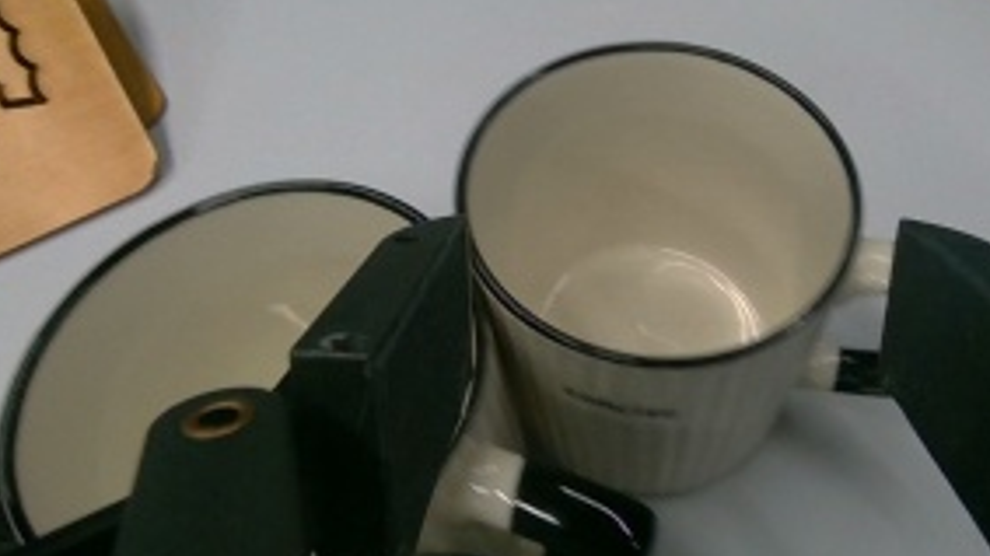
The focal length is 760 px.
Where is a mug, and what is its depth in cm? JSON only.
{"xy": [659, 201], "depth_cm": 23.1}
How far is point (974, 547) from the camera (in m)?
0.210
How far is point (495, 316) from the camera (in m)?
0.155
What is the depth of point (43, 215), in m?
0.274
